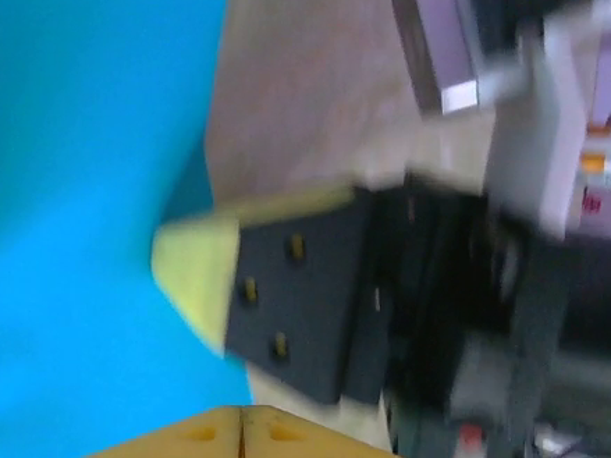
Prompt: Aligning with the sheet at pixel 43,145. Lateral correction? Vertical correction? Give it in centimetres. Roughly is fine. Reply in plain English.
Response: Aligning the claw with the sheet at pixel 43,145 in the end effector's frame takes 5 cm to the left and 2 cm up.

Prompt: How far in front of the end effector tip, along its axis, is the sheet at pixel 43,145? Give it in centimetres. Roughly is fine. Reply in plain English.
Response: To be level with the sheet at pixel 43,145, the gripper must still advance 7 cm.

